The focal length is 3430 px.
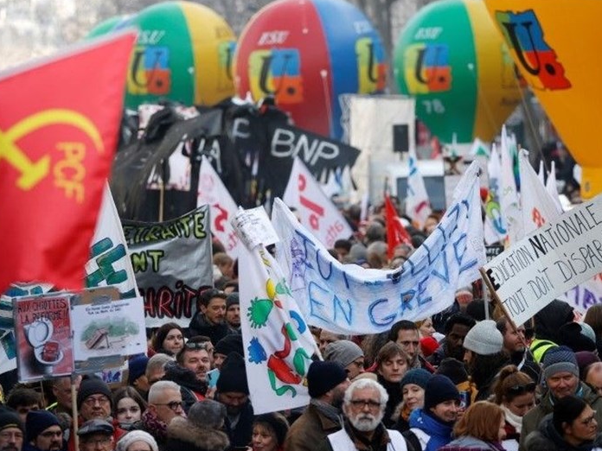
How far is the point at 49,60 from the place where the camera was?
1291 cm

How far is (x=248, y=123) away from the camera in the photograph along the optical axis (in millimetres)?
38176

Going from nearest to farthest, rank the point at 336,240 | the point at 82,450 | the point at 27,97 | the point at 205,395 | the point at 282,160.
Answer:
the point at 27,97
the point at 82,450
the point at 205,395
the point at 336,240
the point at 282,160

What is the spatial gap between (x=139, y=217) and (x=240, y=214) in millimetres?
16690

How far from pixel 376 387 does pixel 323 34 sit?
4642 cm

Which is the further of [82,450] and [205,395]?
[205,395]

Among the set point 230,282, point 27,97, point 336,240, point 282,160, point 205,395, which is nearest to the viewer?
point 27,97

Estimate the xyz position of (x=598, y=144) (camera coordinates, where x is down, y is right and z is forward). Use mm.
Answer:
(-784, 2881, 33268)

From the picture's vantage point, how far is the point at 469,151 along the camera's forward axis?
57.2 m

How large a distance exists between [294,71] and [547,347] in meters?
41.8

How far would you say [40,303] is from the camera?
1686 cm

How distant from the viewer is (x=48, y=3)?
28165 mm

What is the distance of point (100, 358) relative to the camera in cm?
1690

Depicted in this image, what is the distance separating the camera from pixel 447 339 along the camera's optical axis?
62.7 ft

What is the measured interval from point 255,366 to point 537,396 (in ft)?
4.53

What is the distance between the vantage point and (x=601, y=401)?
51.7ft

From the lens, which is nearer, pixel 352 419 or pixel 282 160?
pixel 352 419

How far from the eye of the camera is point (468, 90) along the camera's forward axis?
58426 millimetres

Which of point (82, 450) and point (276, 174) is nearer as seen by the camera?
point (82, 450)

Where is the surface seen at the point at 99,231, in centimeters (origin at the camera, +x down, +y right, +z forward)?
(4, -117, 1981)

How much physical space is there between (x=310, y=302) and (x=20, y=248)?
21.2 ft

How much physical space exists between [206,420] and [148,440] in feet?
0.87

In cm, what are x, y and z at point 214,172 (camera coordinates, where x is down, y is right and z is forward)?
(-49, -80, 3166)
